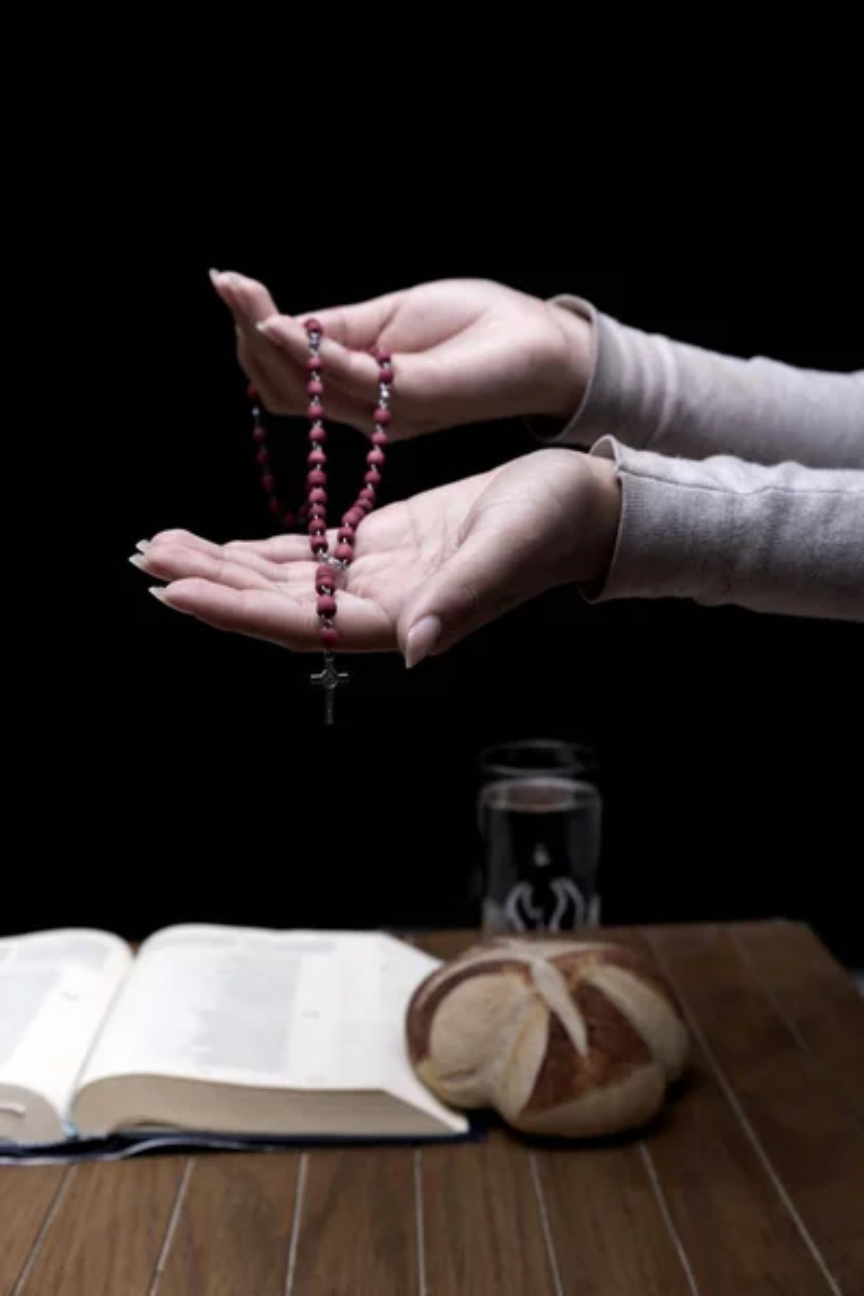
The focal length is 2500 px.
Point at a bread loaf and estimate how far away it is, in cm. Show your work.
Location: (549, 1035)
Edges: (407, 1020), (687, 1050)
Size in the image = √((687 - 407)² + (1050 - 1020)²) = 282 px
Real size ≈ 13.6 cm
Depth = focal length × real size / size in the image = 2500 × 13.6 / 282 = 120.6 cm
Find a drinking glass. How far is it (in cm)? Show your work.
Location: (538, 854)
Edges: (536, 929), (543, 774)
Size in the image = √((543 - 536)² + (929 - 774)²) = 155 px
Real size ≈ 9.0 cm
Depth = focal length × real size / size in the image = 2500 × 9.0 / 155 = 145.2 cm
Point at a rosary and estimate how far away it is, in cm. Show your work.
Location: (318, 497)
Edges: (318, 325), (327, 722)
Size in the image = √((327 - 318)² + (722 - 325)²) = 397 px
Real size ≈ 15.9 cm
Depth = focal length × real size / size in the image = 2500 × 15.9 / 397 = 100.1 cm
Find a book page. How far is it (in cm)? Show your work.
Location: (260, 1007)
Edges: (109, 1020), (402, 999)
Size in the image = √((402 - 109)² + (1020 - 999)²) = 294 px
Real size ≈ 15.0 cm
Depth = focal length × real size / size in the image = 2500 × 15.0 / 294 = 127.6 cm
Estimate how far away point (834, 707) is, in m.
1.600
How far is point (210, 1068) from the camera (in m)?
1.199
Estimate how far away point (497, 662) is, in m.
1.571
